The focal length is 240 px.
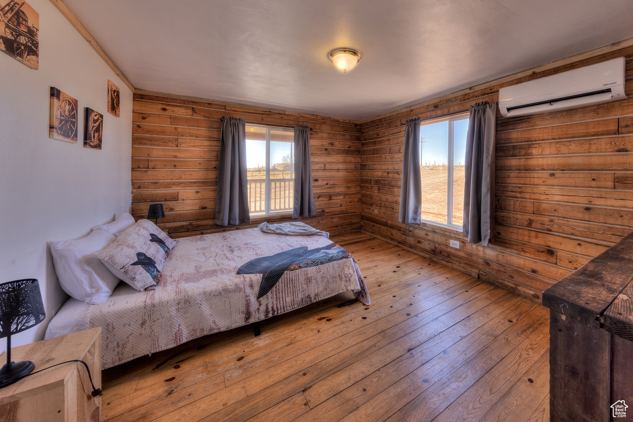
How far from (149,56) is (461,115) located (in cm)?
373

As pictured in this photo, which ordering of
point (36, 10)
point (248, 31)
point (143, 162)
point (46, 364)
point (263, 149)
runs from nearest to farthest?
point (46, 364)
point (36, 10)
point (248, 31)
point (143, 162)
point (263, 149)

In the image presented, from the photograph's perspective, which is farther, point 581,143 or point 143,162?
point 143,162

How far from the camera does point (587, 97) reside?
213 centimetres

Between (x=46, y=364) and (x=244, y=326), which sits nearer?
(x=46, y=364)

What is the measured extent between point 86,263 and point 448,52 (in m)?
3.35

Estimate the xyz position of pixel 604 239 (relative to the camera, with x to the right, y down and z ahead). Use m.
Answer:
(2.57, 0.25, 2.16)

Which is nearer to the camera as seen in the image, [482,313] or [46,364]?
[46,364]

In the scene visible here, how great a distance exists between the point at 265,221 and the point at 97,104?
2.69 meters

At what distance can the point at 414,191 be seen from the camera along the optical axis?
3914 mm

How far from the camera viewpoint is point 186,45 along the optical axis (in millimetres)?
2158

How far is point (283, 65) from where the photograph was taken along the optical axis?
252 cm

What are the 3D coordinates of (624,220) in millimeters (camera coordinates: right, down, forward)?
(2616, 81, 2055)

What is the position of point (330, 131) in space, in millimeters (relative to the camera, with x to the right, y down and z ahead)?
(277, -1601, 4875)

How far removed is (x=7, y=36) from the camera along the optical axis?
1200 mm

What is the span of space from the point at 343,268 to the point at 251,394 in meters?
1.30

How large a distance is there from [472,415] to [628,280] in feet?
3.76

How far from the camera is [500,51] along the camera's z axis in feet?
7.20

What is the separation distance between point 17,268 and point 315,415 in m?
1.78

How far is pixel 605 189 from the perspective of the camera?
2154 mm

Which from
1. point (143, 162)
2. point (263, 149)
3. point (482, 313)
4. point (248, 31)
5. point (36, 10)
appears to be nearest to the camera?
point (36, 10)

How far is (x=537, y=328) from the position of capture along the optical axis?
2.13 meters

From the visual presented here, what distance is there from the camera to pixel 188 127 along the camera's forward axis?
3.63m
